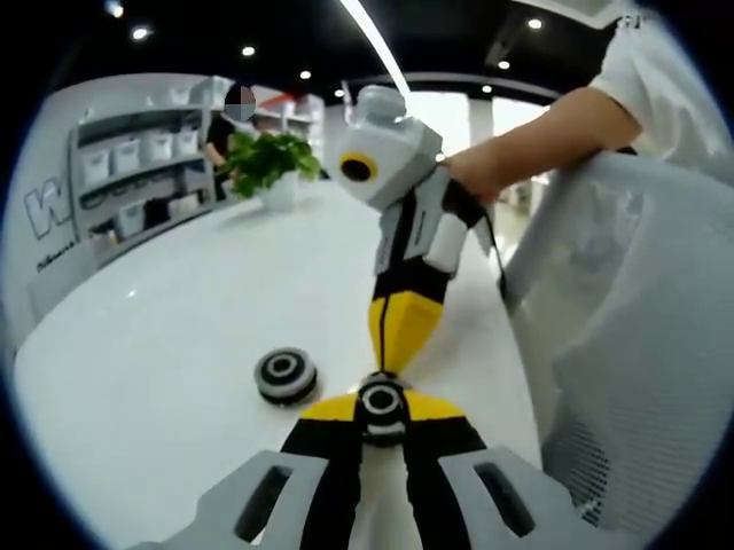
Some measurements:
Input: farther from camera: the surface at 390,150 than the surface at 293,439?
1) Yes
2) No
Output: 1
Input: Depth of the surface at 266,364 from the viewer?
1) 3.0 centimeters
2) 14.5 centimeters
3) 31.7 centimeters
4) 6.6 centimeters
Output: 2
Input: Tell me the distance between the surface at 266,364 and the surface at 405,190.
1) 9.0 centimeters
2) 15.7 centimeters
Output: 2
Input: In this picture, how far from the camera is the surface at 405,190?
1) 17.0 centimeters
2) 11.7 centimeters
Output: 1
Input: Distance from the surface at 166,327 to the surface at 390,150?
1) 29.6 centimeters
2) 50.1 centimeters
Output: 1
